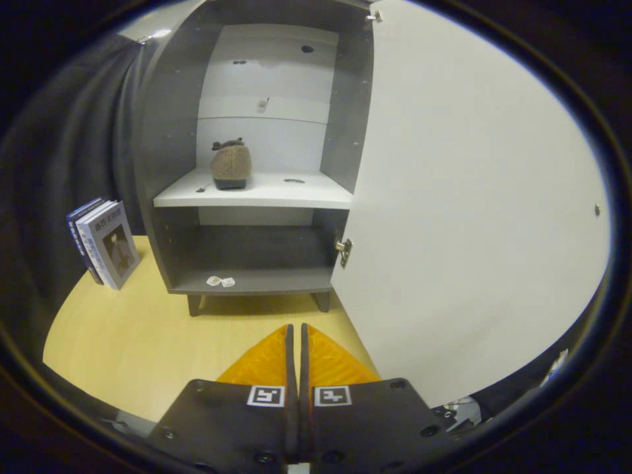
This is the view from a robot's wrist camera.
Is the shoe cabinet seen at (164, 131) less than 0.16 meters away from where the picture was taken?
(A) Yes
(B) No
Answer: B
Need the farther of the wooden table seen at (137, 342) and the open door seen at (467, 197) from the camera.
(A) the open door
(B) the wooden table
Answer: B
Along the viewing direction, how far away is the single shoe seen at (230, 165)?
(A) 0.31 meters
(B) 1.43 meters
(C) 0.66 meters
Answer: A
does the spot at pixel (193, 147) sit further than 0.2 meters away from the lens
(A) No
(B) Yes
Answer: B
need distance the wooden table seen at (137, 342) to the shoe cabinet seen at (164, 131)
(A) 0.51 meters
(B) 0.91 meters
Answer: A
